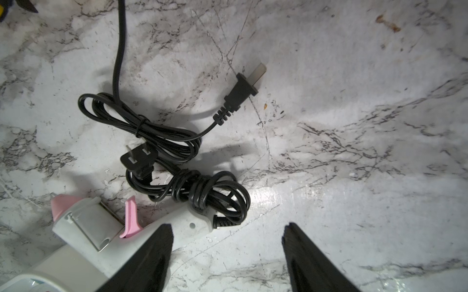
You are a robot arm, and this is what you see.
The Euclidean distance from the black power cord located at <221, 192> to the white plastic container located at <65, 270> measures 18.3 centimetres.
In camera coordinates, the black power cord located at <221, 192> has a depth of 17.4 centimetres.
